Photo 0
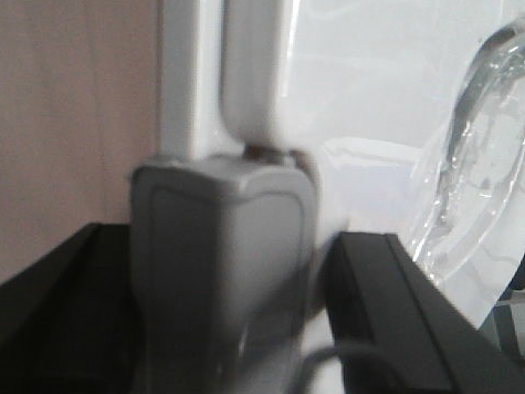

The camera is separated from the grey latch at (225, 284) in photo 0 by 9.0 cm.
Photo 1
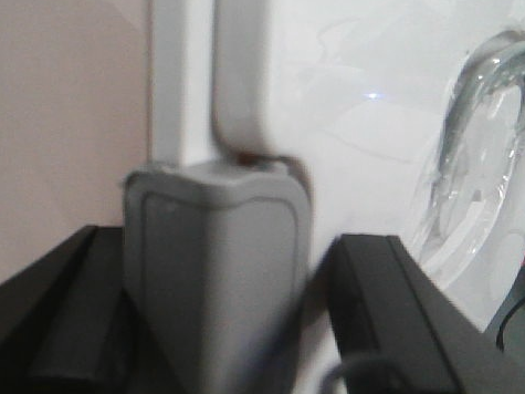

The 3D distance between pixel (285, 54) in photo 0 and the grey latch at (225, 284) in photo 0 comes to 3.9 cm.
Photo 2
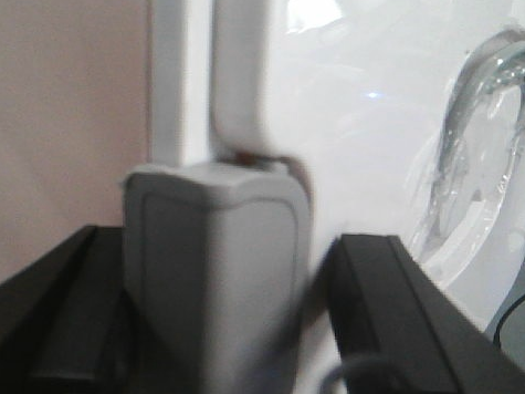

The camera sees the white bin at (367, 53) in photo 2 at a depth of 11.6 cm.
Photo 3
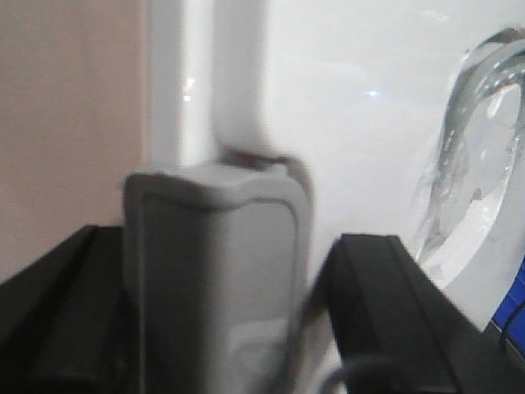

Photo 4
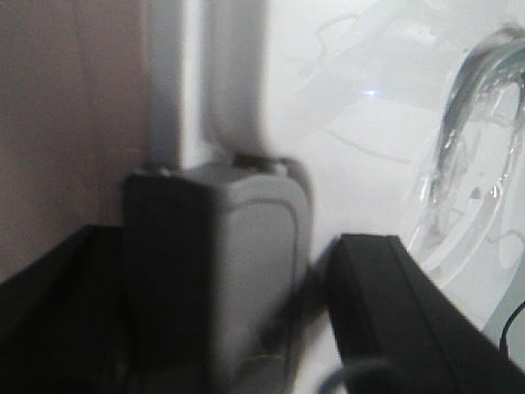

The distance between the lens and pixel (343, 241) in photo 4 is 10.7 cm.
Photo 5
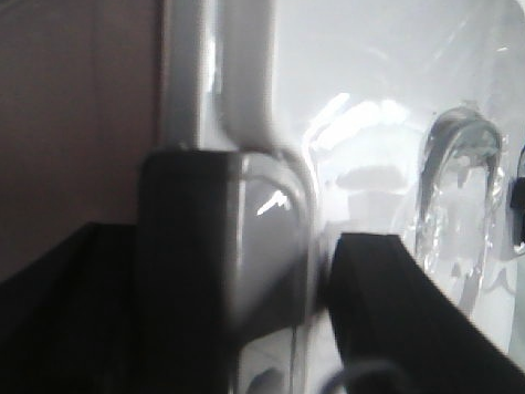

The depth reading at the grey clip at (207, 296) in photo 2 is 9.0 cm.
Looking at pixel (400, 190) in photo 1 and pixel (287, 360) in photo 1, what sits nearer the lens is pixel (287, 360) in photo 1.
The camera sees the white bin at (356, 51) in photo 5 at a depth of 12.5 cm.
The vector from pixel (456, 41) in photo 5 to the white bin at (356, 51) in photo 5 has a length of 6.6 cm.
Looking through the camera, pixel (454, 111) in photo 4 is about 15.4 cm away.
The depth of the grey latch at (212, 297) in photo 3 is 9.0 cm.
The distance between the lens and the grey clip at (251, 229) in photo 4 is 8.9 cm.
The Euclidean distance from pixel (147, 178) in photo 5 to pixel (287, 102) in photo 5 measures 3.2 cm.
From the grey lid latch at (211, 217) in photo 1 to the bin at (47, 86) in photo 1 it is 5.8 cm.
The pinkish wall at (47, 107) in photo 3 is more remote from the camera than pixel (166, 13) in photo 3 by 2.8 cm.
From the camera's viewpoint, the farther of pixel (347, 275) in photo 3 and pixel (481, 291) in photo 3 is pixel (481, 291) in photo 3.
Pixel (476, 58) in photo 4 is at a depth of 15.5 cm.
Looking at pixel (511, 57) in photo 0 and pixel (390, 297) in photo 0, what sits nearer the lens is pixel (390, 297) in photo 0.
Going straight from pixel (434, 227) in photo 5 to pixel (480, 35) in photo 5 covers 7.0 cm.
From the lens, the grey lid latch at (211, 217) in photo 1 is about 8.2 cm away.
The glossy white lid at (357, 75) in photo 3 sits 11.7 cm from the camera.
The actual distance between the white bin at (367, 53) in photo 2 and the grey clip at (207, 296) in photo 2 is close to 6.2 cm.
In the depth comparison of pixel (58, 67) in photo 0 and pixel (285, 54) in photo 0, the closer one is pixel (285, 54) in photo 0.
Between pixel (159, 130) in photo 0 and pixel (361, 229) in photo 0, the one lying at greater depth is pixel (361, 229) in photo 0.
